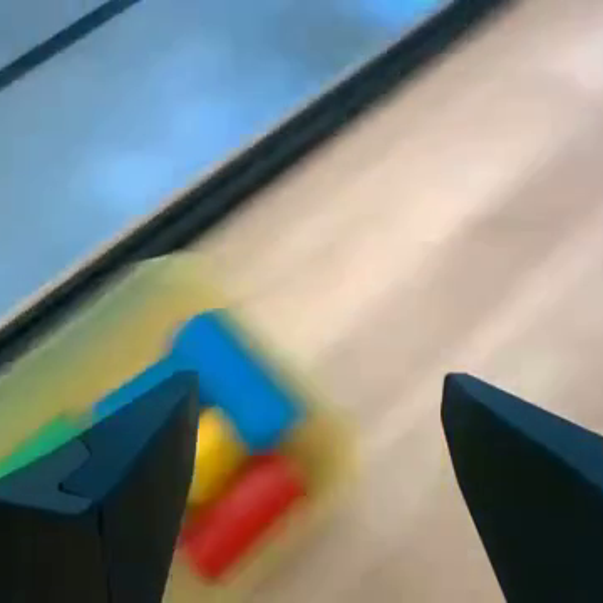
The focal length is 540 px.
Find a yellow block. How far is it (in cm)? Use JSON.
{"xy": [221, 453], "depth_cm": 21.5}
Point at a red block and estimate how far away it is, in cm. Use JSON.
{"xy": [221, 533], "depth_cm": 21.8}
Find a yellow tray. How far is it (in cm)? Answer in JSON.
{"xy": [113, 337], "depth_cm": 28.7}
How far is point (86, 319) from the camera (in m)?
0.288
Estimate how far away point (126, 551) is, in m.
0.068
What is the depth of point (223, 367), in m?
0.222
